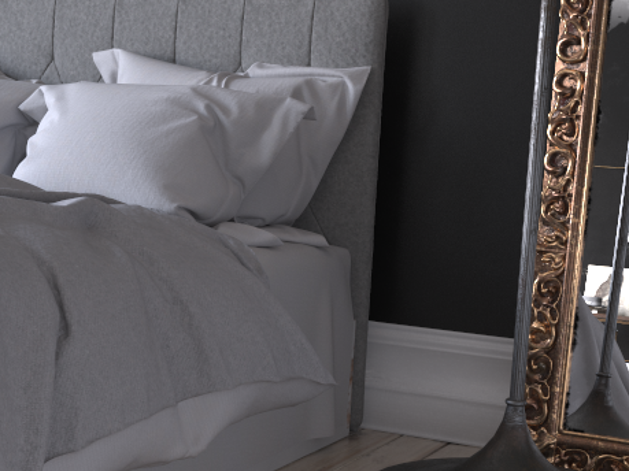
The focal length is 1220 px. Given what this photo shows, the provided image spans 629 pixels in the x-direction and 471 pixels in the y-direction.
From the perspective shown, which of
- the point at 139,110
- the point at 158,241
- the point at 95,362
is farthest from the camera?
the point at 139,110

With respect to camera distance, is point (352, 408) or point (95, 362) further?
point (352, 408)

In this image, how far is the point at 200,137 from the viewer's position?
10.5 feet

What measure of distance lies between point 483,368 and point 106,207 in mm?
1357

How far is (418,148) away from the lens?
11.8 feet

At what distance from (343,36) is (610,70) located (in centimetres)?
76

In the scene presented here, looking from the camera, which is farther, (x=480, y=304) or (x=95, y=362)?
(x=480, y=304)

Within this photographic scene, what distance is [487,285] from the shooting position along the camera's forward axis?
3.53 m

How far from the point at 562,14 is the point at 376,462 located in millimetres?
1300

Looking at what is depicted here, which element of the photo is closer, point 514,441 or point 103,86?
point 514,441

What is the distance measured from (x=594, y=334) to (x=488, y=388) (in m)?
0.42

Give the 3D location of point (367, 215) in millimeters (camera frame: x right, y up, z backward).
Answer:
(155, 56, -3537)

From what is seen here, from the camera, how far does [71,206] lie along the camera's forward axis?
8.42 feet

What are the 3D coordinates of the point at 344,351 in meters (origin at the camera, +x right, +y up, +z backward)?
(0.09, -0.33, -3.47)

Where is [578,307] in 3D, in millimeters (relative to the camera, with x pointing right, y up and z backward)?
(708, -193, -3240)

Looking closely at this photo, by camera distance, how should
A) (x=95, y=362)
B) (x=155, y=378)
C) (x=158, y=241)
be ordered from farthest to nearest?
(x=158, y=241)
(x=155, y=378)
(x=95, y=362)

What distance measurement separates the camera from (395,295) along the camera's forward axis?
3659 mm

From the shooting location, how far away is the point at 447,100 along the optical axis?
356cm

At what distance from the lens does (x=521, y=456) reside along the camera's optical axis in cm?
277

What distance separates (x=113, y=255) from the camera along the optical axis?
2472 millimetres

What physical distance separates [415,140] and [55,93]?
3.42 feet

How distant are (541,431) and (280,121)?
1088 millimetres

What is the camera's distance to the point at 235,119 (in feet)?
10.6
